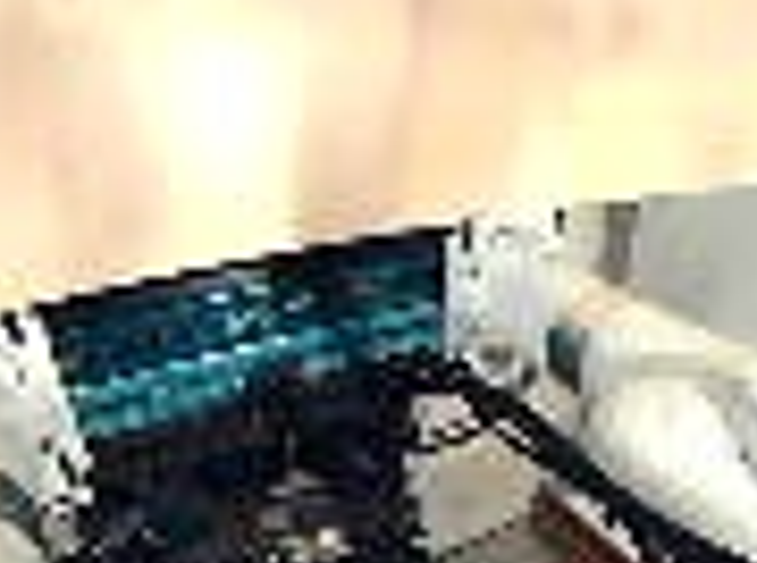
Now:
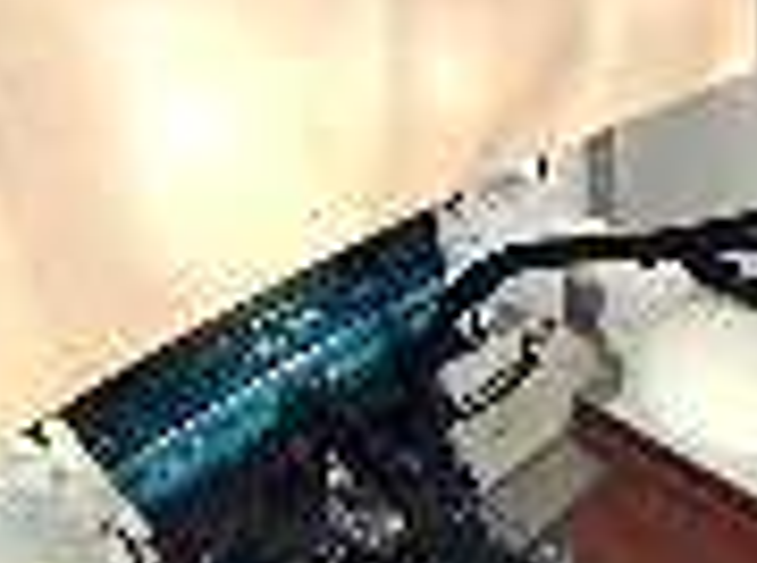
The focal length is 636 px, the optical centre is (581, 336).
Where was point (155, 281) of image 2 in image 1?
[169, 208]
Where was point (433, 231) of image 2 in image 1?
[440, 251]
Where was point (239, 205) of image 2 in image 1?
[268, 167]
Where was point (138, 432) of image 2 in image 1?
[105, 363]
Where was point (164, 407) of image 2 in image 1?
[137, 344]
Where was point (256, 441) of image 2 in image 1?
[218, 409]
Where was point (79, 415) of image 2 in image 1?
[56, 323]
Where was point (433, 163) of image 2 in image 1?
[455, 184]
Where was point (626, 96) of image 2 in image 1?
[648, 173]
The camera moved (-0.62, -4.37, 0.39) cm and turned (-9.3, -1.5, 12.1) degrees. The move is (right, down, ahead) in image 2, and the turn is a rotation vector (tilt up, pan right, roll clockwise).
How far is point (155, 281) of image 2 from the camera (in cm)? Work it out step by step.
Match in image 1: (169, 208)
Lens distortion: too large to triangulate
Depth by eye ≈ 33.0 cm
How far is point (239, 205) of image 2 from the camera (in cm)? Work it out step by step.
Match in image 1: (268, 167)
Lens distortion: too large to triangulate
Depth by eye ≈ 35.6 cm
